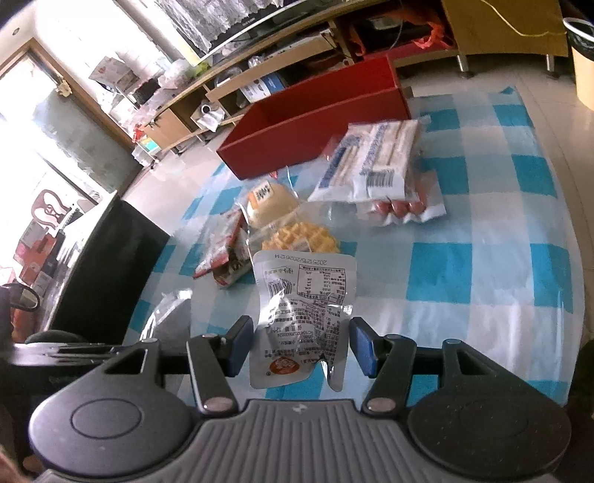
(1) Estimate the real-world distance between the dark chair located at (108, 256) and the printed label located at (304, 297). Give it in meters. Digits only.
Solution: 0.45
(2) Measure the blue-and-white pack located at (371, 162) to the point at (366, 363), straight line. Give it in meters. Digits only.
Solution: 0.19
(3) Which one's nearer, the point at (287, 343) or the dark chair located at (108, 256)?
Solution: point at (287, 343)
